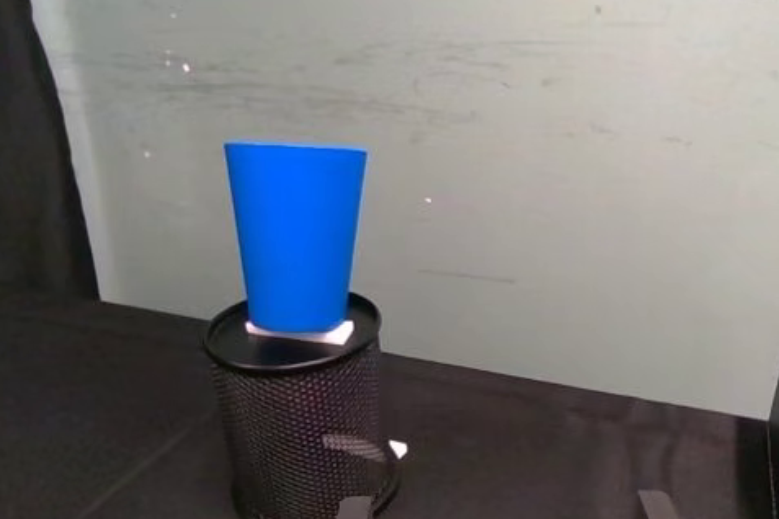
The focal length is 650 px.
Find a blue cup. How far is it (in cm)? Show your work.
Position in the image: (296, 195)
Opposite edges: (283, 330), (296, 146)
Apparent size = √((296 - 283)² + (330 - 146)²) = 184 px
Real size ≈ 8.0 cm
Depth = focal length × real size / apparent size = 650 × 8.0 / 184 = 28.3 cm
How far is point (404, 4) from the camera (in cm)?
67.9
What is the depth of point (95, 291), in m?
0.925
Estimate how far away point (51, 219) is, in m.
0.850
